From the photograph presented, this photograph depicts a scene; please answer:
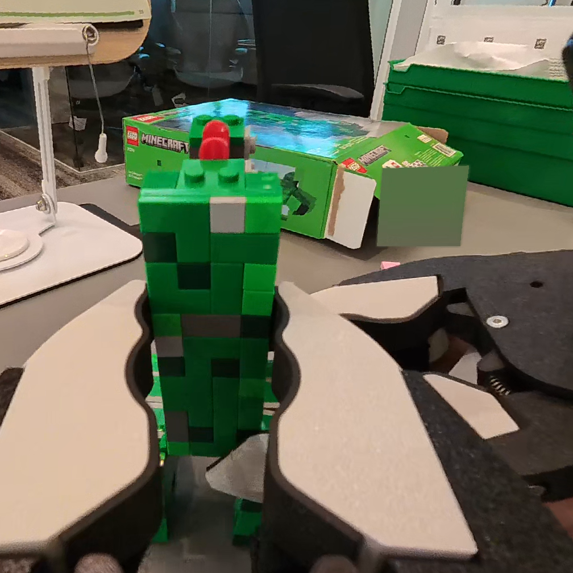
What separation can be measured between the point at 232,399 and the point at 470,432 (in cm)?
7.2

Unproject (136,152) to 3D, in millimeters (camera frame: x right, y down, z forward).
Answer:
(-178, -154, 524)

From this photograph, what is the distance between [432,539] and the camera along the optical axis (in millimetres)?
65

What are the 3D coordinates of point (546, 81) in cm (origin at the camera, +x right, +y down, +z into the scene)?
(27.5, -22.0, 57.6)

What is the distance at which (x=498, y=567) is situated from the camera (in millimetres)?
63

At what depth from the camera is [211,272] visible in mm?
110

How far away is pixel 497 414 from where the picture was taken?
13.8 centimetres

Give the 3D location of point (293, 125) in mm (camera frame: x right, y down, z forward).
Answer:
(2, -175, 531)

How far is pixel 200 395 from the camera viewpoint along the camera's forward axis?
5.29 inches

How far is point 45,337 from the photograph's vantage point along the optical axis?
283 millimetres

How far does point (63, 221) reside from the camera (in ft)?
1.420

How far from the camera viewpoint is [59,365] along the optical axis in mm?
87

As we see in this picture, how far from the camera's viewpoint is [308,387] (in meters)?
0.090
